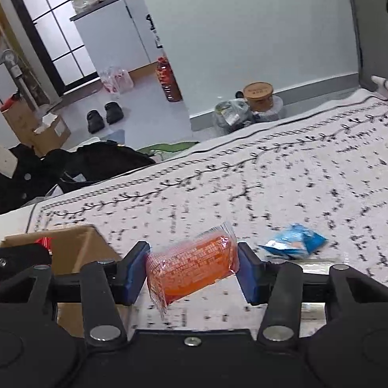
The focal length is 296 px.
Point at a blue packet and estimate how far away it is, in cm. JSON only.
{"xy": [293, 241], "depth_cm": 26.1}
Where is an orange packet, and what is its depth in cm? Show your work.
Pixel: (192, 265)
Edge pixels: (148, 288), (235, 238)
Size in the image = sqrt((235 - 148)^2 + (288 - 238)^2) = 100 px
Actual size: about 4.3 cm
Depth = focal length * actual size / size in the image = 296 * 4.3 / 100 = 12.7 cm
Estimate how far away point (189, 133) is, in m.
1.507
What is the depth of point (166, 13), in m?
1.168
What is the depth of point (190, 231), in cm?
36.0
